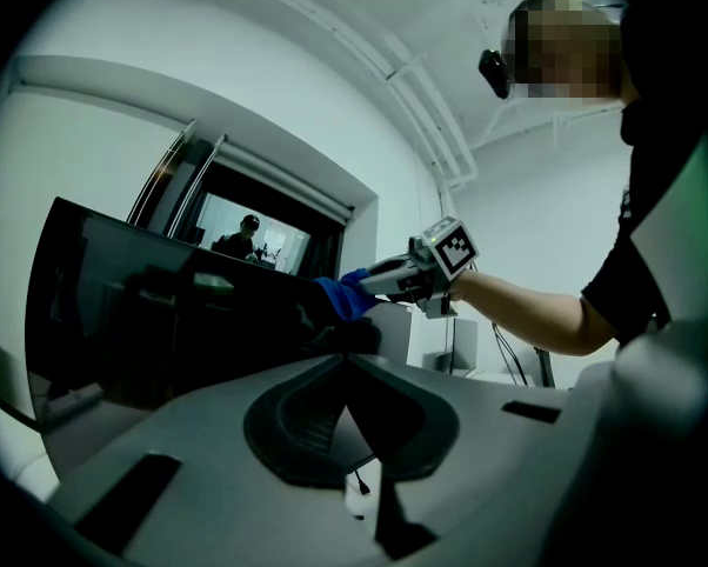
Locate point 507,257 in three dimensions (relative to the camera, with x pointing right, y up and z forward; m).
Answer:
(1.514, 0.235, 1.434)

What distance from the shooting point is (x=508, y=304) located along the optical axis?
22.0cm

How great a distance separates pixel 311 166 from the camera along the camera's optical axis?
0.641 meters

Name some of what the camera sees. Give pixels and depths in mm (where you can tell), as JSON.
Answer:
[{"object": "cloth", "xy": [345, 295], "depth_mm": 258}, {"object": "monitor", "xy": [147, 318]}]

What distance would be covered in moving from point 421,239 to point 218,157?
0.770 meters

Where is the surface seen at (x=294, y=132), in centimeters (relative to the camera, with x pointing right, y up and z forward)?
(-21.2, 54.9, 49.4)

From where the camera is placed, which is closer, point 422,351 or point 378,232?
point 378,232

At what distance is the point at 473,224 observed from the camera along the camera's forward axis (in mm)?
1700

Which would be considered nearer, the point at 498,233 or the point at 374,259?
the point at 374,259

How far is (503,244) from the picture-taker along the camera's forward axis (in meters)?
1.469

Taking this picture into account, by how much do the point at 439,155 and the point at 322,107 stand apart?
1437 mm

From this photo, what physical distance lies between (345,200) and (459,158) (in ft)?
6.008

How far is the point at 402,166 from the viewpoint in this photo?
3.707ft

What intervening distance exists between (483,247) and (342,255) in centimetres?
158.6

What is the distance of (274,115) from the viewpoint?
435 millimetres

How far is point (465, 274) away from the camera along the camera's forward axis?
0.257 m

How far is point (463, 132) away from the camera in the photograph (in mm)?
1484

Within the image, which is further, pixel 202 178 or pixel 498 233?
pixel 498 233
